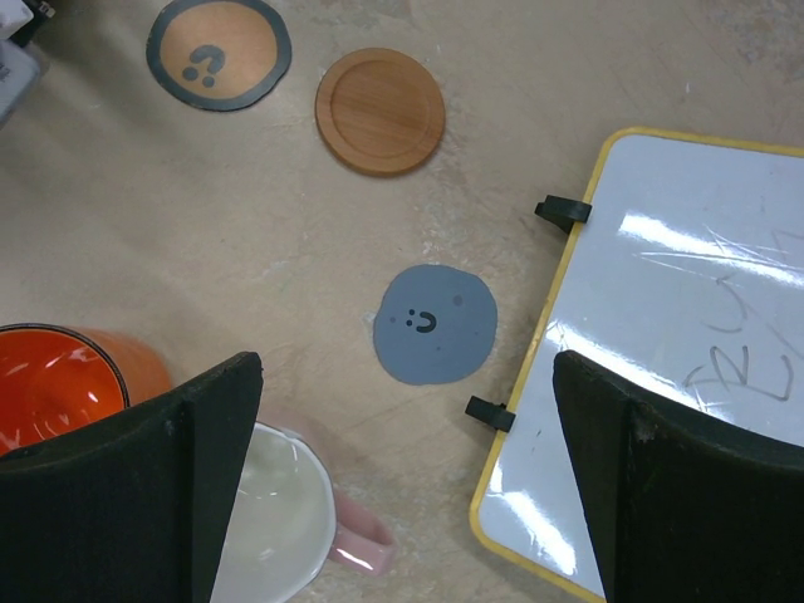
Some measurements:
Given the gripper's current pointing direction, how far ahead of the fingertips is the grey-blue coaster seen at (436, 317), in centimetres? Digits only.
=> 12.8
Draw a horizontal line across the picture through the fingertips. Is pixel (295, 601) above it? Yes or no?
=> no
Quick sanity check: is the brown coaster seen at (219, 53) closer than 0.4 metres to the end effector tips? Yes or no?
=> yes
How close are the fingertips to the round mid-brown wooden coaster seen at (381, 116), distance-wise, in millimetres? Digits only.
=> 242
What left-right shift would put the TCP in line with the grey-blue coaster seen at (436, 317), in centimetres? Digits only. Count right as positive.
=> +1.9
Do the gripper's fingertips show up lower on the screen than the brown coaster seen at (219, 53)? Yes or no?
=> yes
